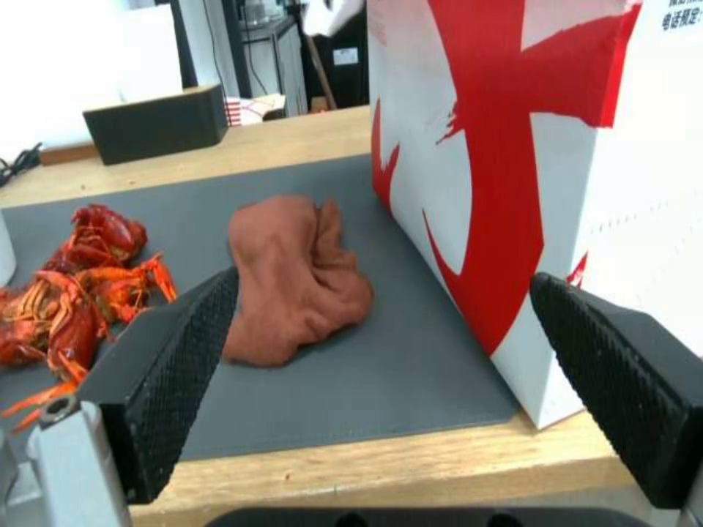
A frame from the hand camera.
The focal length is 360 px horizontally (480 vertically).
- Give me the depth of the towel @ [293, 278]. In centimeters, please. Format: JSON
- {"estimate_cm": 28.7}
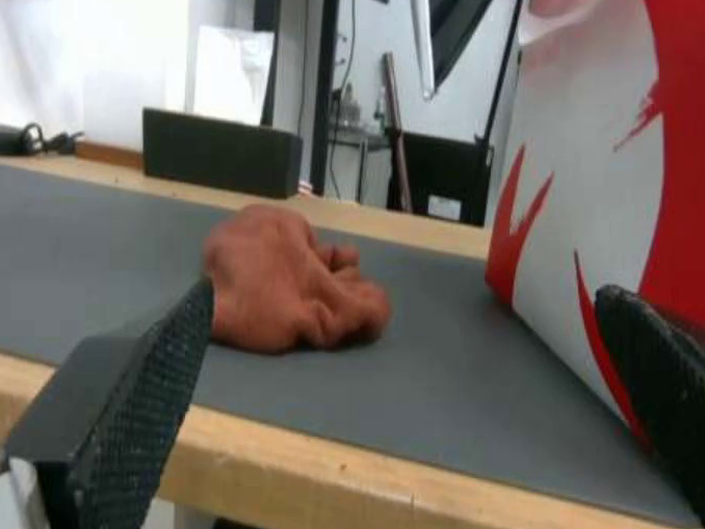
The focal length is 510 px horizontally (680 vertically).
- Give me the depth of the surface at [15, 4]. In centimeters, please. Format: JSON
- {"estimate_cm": 92.7}
